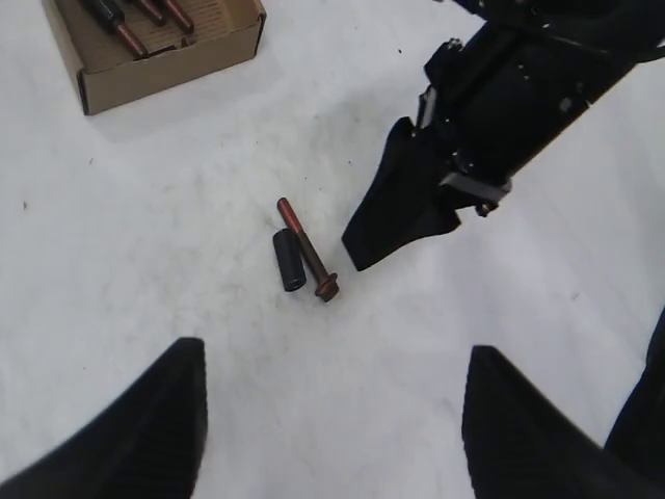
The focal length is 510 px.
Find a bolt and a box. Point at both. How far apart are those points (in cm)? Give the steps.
Bolt: pixel (306, 251), depth ~ 36.4 cm
Box: pixel (155, 64), depth ~ 35.8 cm
Offset in the image plane ~ 16.6 cm
Depth offset = 36.4 - 35.8 = 0.6 cm
Straight-line distance = sqrt(offset in the image plane**2 + depth offset**2) = sqrt(16.6**2 + 0.6**2) = 16.6 cm
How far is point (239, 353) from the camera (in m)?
0.334
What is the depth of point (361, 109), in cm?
44.6
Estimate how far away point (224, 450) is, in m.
0.307
